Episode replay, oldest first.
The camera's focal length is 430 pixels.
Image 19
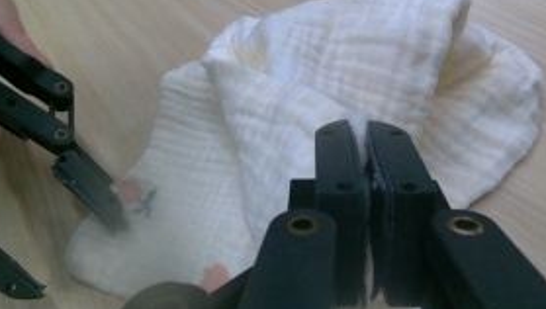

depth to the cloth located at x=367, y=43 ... 162 mm.
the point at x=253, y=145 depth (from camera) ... 171 mm.
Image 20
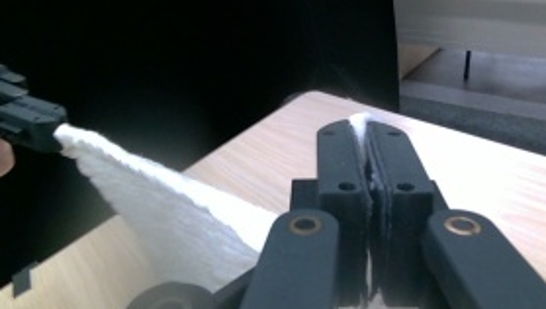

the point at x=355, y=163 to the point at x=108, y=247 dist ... 573 mm.
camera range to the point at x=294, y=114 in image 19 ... 160 mm.
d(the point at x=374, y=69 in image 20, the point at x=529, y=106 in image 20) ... 640 mm.
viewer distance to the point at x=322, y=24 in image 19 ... 176 mm.
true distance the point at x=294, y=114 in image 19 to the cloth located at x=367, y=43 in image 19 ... 40 mm.
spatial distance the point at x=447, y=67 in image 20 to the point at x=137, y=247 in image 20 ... 1769 mm.
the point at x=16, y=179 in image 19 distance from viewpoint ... 253 mm.
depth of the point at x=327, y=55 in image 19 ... 169 mm.
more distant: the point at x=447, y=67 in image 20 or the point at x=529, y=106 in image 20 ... The point at x=447, y=67 in image 20.
